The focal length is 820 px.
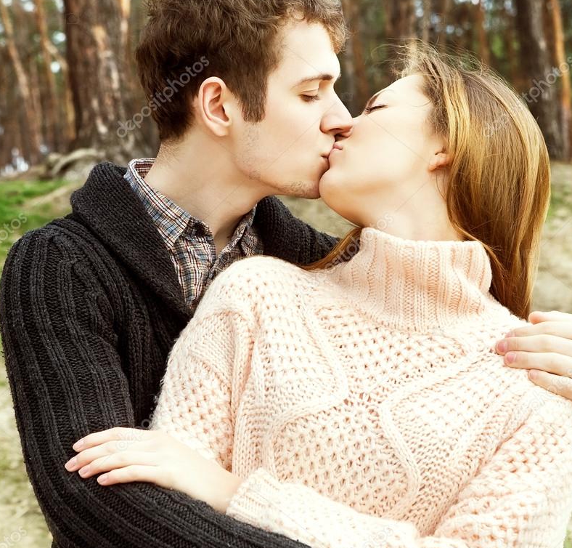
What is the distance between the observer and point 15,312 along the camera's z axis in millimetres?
1927

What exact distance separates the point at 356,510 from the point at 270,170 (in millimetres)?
1025

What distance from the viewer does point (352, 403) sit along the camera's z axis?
1895 millimetres

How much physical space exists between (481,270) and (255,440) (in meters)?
0.70

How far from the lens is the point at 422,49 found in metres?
2.49

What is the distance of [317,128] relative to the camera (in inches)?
94.4

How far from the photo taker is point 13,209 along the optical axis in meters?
6.74

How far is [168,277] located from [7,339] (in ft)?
1.43

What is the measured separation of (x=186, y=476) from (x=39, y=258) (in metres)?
0.67

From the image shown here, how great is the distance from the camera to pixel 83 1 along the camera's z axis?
744 cm

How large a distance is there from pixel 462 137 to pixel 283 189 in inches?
22.1

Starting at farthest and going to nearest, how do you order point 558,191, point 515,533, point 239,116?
point 558,191, point 239,116, point 515,533

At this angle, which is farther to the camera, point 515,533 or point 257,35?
point 257,35

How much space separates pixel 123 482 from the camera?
1.70 m

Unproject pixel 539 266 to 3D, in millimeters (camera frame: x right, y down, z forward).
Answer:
(2215, -67, 7109)

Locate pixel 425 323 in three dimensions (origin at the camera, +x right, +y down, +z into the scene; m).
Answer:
(0.35, 0.12, 2.02)

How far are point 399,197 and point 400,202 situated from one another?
0.01 metres

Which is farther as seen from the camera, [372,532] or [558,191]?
[558,191]

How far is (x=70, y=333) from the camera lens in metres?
1.90

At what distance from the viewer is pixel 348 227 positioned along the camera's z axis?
6613 millimetres

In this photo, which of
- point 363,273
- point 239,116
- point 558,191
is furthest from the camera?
point 558,191

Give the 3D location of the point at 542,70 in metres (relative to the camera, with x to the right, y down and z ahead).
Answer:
(2.89, -2.29, 9.21)
